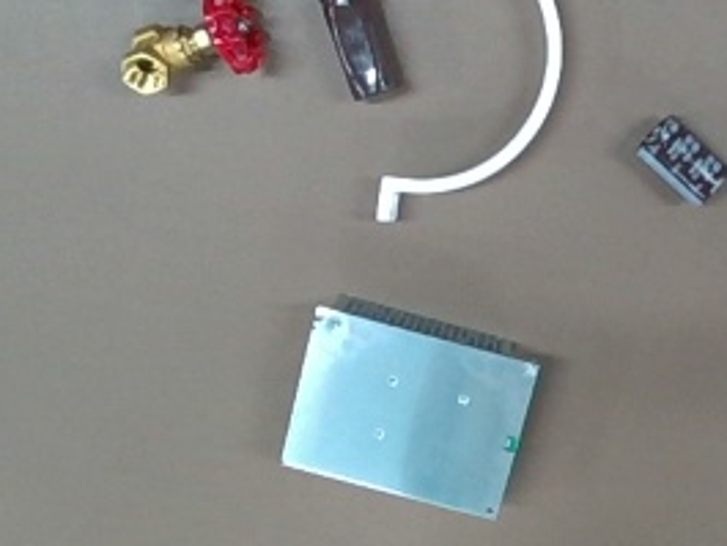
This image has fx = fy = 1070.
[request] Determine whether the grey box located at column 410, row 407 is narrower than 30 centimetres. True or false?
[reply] true
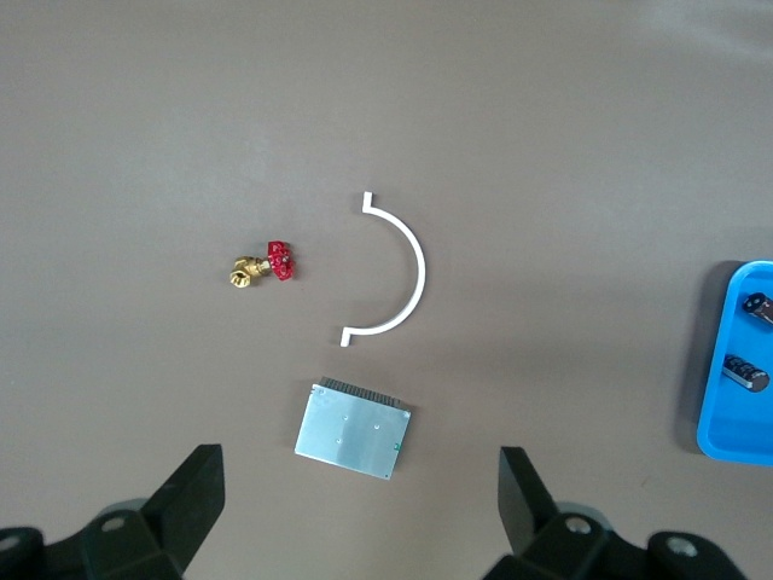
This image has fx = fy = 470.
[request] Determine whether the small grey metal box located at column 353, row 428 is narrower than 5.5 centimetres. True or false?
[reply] false
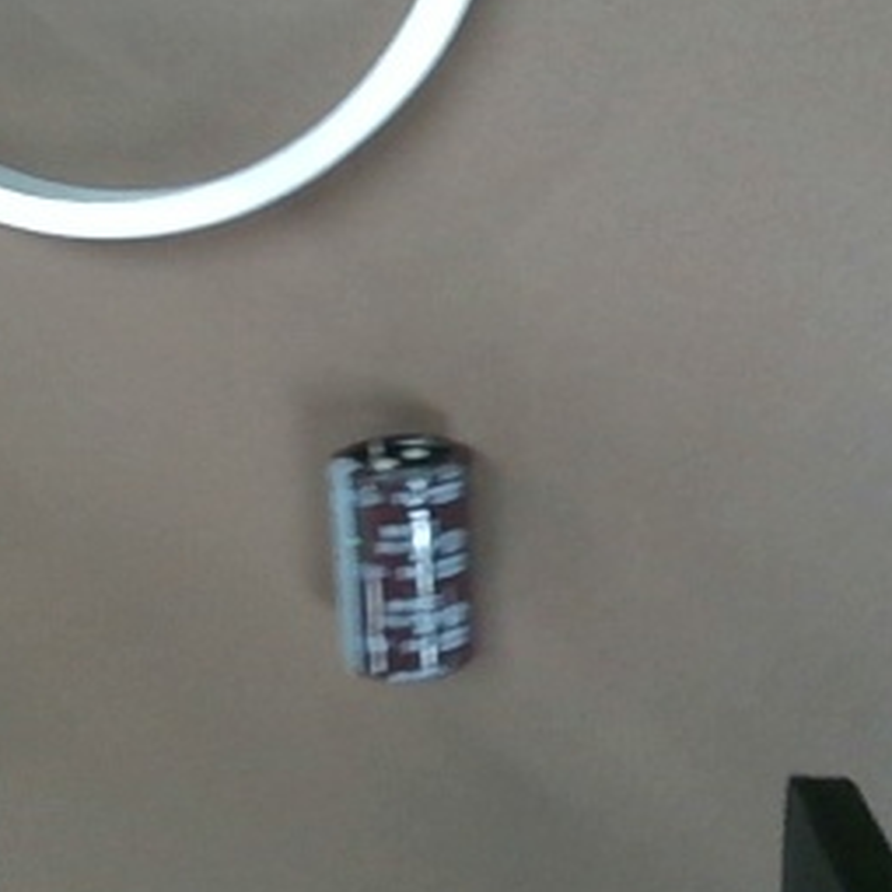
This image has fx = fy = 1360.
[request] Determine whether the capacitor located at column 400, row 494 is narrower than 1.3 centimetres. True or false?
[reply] false
